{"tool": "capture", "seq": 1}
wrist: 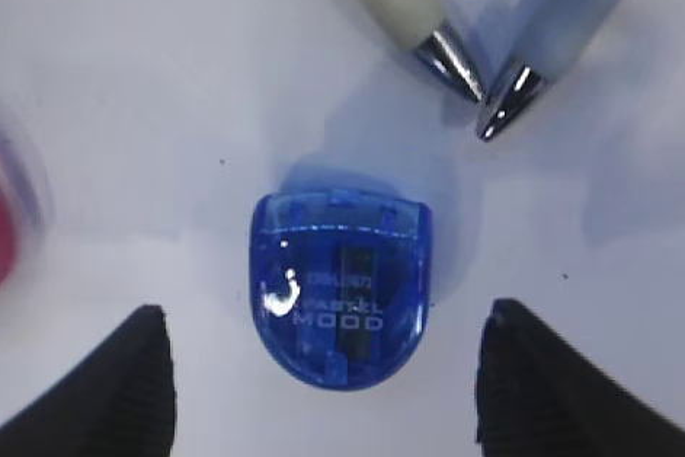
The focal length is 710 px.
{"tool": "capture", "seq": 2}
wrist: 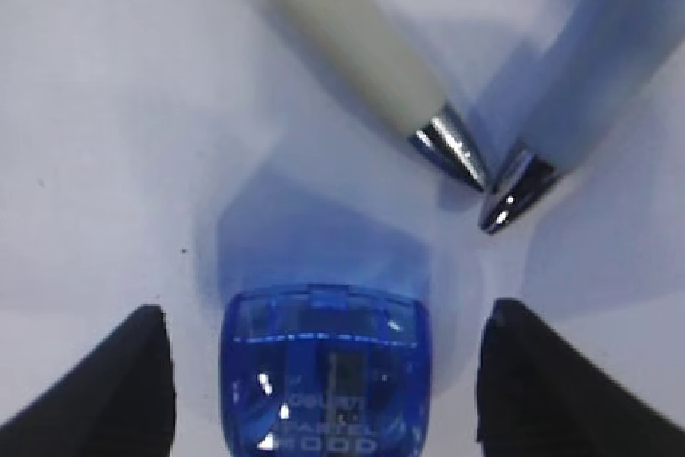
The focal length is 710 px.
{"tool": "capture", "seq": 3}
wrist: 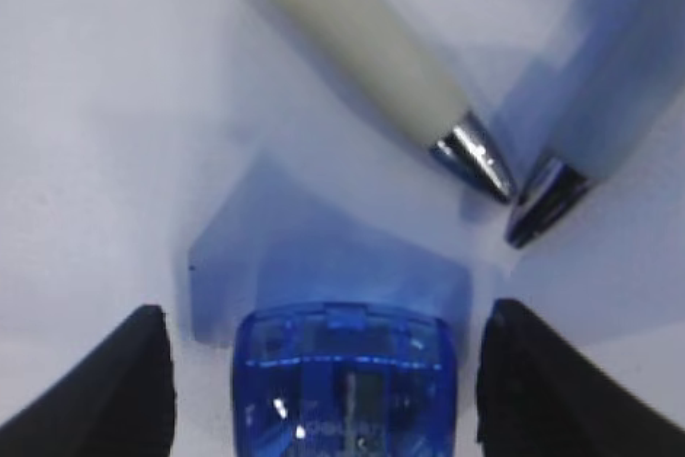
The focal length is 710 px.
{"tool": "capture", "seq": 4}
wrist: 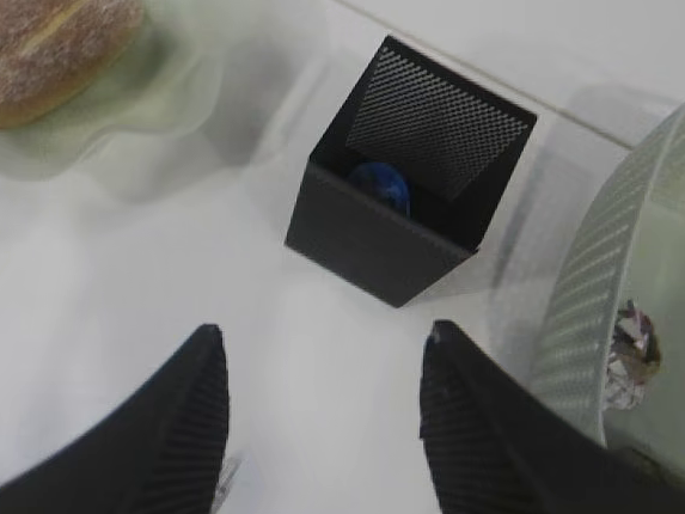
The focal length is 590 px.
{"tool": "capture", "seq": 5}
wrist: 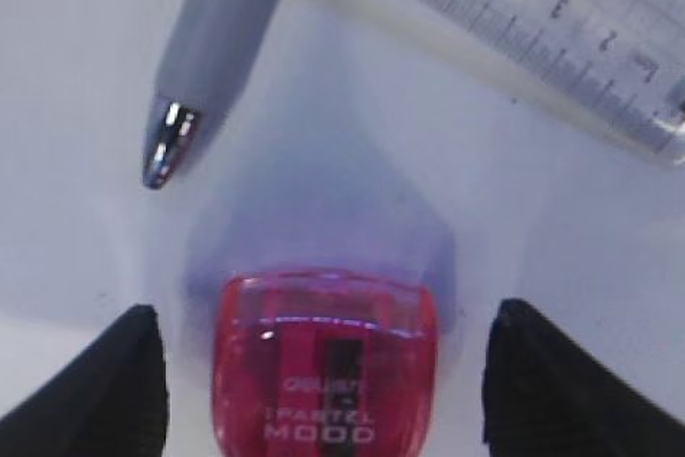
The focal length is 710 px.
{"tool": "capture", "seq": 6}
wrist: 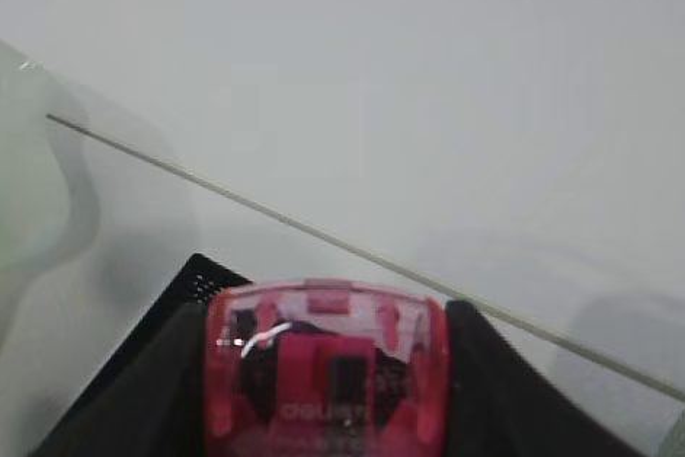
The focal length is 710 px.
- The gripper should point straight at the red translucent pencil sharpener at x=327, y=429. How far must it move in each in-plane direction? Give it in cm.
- 0.1 cm to the right, then 0.4 cm down
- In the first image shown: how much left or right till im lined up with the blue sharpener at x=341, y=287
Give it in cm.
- 0.4 cm to the right
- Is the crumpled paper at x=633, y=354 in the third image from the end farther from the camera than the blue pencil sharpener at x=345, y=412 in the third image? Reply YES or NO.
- YES
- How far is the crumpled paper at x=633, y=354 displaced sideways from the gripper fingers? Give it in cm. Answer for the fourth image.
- 15.9 cm to the right
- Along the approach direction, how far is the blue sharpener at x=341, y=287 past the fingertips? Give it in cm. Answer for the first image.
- About 1.8 cm
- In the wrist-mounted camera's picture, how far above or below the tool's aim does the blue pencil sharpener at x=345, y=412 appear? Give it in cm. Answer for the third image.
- 0.9 cm down
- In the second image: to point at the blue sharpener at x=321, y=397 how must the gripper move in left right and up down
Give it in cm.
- 0.0 cm to the right, then 1.1 cm down
